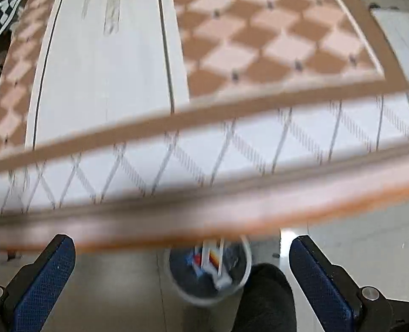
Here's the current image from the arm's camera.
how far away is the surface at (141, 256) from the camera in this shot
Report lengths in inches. 39.2 in.
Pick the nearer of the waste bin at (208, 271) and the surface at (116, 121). The surface at (116, 121).
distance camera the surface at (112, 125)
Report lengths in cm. 33.2 cm.
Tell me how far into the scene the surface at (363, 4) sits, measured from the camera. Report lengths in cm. 32.0 cm.
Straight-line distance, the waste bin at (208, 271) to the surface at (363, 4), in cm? 77.3 cm.
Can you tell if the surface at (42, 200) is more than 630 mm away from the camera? No.
